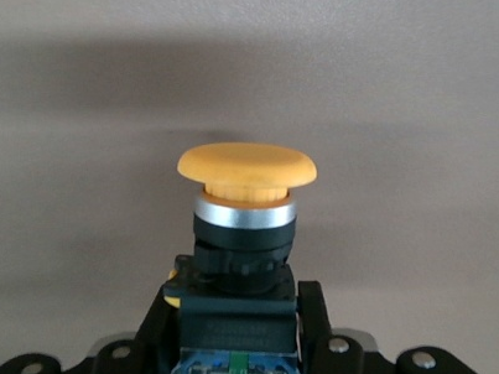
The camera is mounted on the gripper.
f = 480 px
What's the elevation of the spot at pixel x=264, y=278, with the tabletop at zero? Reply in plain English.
It's 0.064 meters up.
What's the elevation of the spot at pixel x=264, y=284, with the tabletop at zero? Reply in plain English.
Its height is 0.065 meters.
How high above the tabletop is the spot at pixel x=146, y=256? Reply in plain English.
It's 0.000 meters up.
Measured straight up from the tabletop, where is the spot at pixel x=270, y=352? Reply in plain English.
Its height is 0.072 meters.
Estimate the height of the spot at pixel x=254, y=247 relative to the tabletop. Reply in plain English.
Its height is 0.066 meters.
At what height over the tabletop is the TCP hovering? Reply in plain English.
The tips are 0.045 meters up.
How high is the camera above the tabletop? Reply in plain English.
It's 0.193 meters up.
